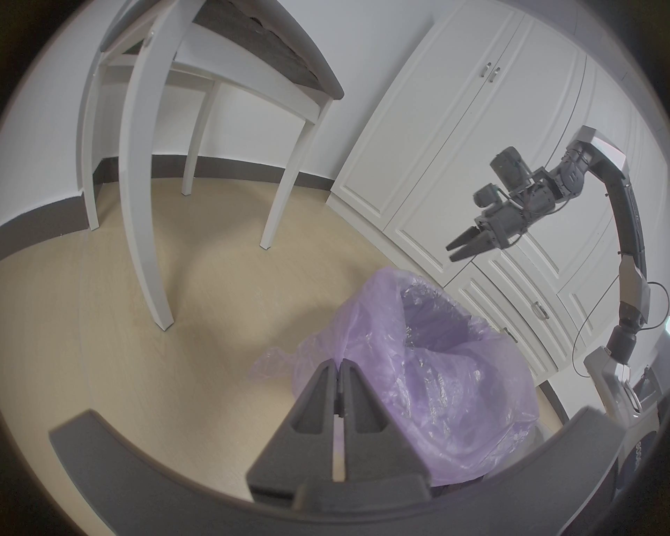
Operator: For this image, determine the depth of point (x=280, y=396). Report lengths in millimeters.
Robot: Around 261 mm.
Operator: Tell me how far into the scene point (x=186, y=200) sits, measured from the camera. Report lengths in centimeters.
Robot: Around 47.2 cm.
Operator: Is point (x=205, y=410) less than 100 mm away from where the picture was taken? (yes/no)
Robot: No.
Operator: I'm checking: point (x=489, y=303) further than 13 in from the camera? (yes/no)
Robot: Yes.
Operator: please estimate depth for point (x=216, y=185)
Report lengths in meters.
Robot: Around 0.623 m.
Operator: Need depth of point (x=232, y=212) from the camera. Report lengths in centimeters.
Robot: Around 55.2 cm.
